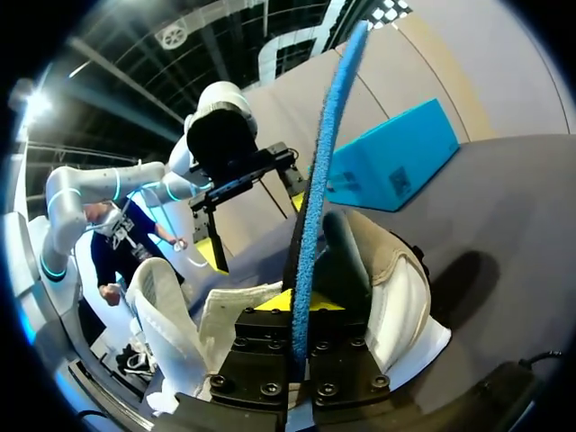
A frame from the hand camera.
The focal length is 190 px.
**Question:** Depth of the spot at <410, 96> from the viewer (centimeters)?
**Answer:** 138.3

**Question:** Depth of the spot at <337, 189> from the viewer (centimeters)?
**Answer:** 49.5

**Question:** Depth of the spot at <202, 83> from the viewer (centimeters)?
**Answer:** 365.8

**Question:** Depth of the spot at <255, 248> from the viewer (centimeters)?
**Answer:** 72.6

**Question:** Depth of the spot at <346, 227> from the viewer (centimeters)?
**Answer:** 9.0

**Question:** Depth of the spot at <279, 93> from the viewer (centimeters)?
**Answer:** 158.9

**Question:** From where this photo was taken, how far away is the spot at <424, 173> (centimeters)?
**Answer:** 30.9

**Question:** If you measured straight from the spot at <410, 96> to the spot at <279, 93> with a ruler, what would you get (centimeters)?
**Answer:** 135.5

